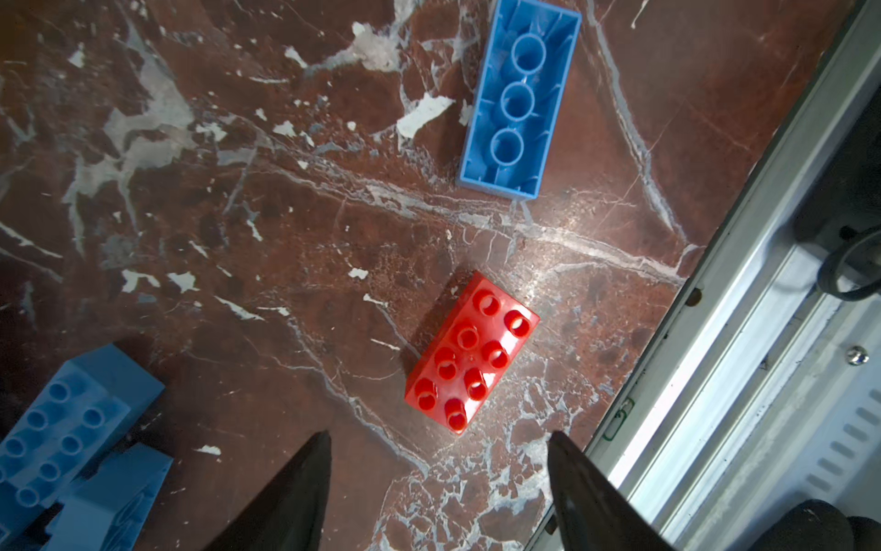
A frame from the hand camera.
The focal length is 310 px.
The approach-axis offset between the TCP and the red lego @ (x=487, y=328) is 5.0 centimeters.
In the pointing direction, the distance still to close between the jaws and the blue lego @ (x=530, y=44) is 8.1 centimeters.
Relative to where the gripper currently aims, the red lego @ (x=487, y=328) lies 2.3 centimeters right and 0.7 centimeters up.
The fingertips will meet the blue brick @ (x=99, y=521) after a gripper-frame move of 14.1 centimeters left, 5.6 centimeters down and 1.2 centimeters forward.
To bring the tool in line with the blue lego @ (x=530, y=44), nudge it right.
Judging by the wrist camera, the tool tip reaches alignment with the blue lego @ (x=530, y=44) by moving up.
